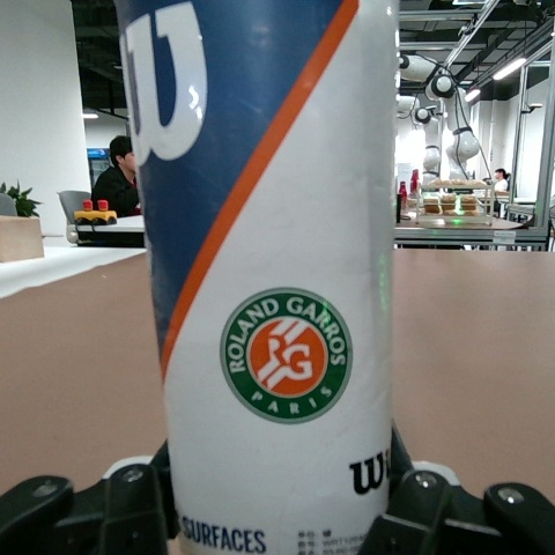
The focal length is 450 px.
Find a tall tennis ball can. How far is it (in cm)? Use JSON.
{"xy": [273, 266], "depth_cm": 10.1}
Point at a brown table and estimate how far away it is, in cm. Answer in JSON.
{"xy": [545, 360], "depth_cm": 41.8}
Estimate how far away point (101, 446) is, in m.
0.276
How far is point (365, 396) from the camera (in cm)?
11.5
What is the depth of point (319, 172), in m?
0.098
